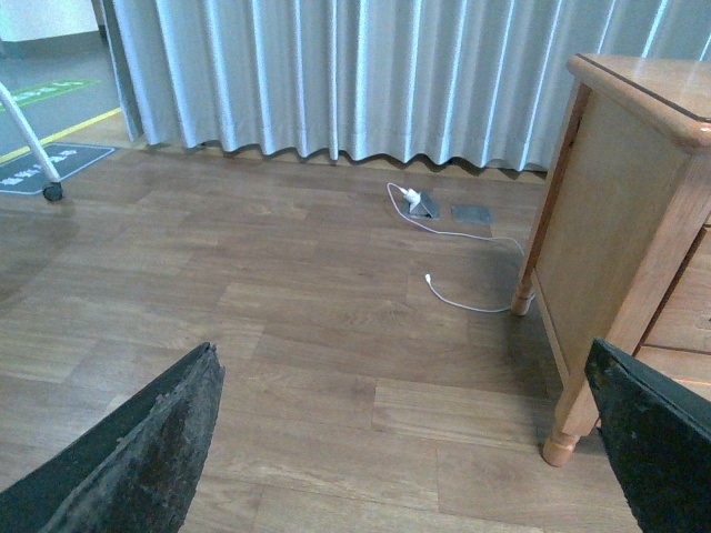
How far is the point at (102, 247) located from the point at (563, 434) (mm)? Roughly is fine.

The point at (102, 247) and the point at (563, 434) sit about 1146 mm from each other.

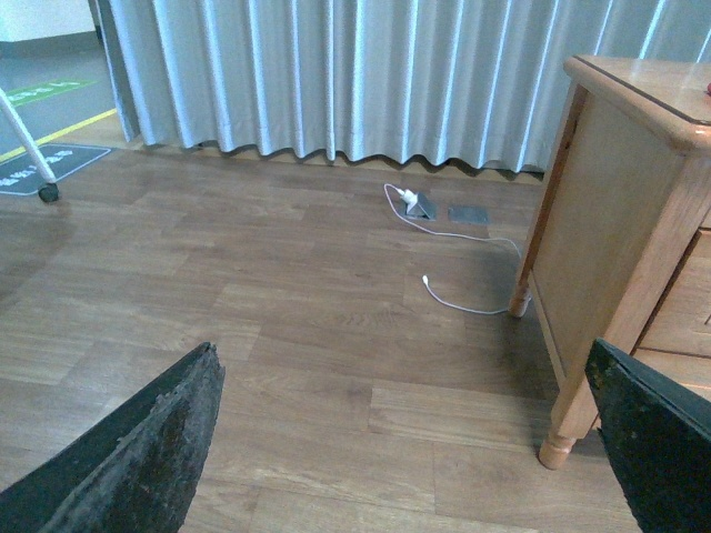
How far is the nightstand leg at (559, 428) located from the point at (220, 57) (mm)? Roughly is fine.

The nightstand leg at (559, 428) and the point at (220, 57) sit about 1544 mm from each other.

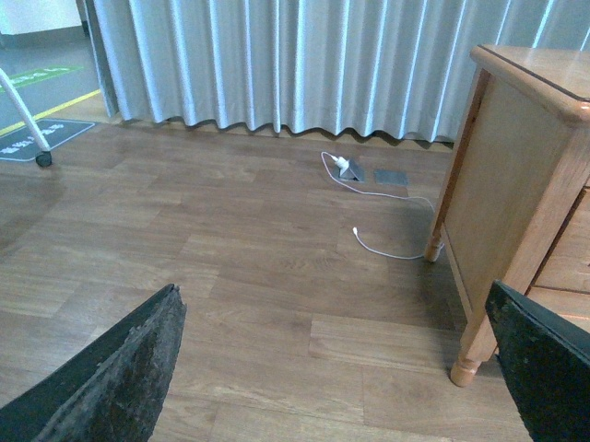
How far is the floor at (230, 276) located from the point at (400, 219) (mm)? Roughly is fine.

The floor at (230, 276) and the point at (400, 219) sit about 579 mm from each other.

